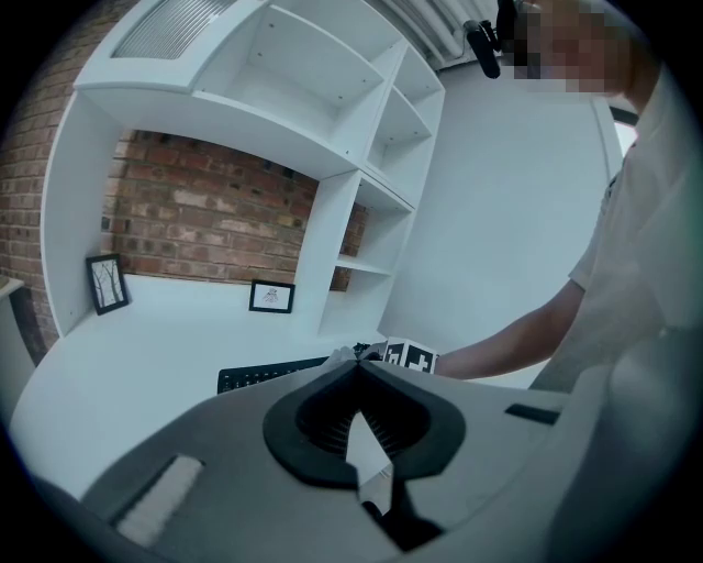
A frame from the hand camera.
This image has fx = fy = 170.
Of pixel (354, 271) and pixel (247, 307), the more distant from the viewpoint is pixel (354, 271).
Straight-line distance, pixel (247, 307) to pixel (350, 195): 50.5 cm.
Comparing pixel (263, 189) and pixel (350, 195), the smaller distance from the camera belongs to pixel (350, 195).
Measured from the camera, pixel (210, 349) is 30.0 cm away.
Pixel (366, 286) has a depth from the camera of 71.8 cm.
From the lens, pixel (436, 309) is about 76.5 cm away.
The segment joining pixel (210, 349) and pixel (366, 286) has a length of 58.5 cm.
